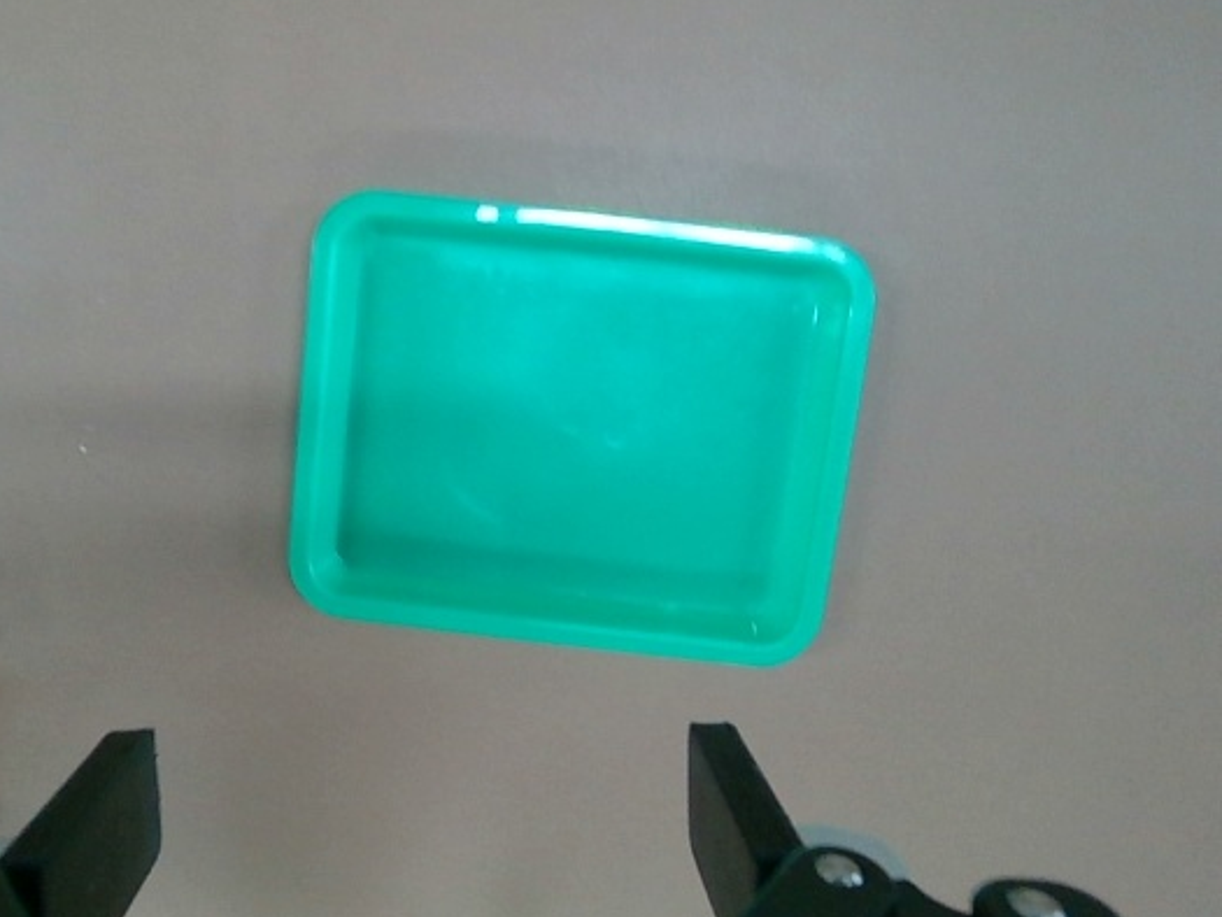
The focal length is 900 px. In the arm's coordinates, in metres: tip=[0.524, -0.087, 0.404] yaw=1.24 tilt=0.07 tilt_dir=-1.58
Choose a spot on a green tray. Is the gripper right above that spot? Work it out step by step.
Green tray: at (578, 420)
Spot straight below the gripper: (502, 418)
Gap right in the picture ≈ 0.048 m
Gap up in the picture ≈ -0.001 m
Picture right, in the arm's axes = (cos(yaw), sin(yaw)) = (cos(1.24), sin(1.24)) = (0.325, 0.946)
Picture up, in the arm's axes = (-sin(yaw), cos(yaw)) = (-0.946, 0.325)
Move = gap right × picture right + gap up × picture up = 0.048 × (0.325, 0.946) + (-0.001) × (-0.946, 0.325) = (0.017, 0.045) m
Target = tip + move = (0.524, -0.087) + (0.017, 0.045) = (0.541, -0.042) m
Length of the move = √(0.017² + 0.045²) = 0.048 m
Lined up (within 0.02 m)? 0.048 ≥ 0.02, so no
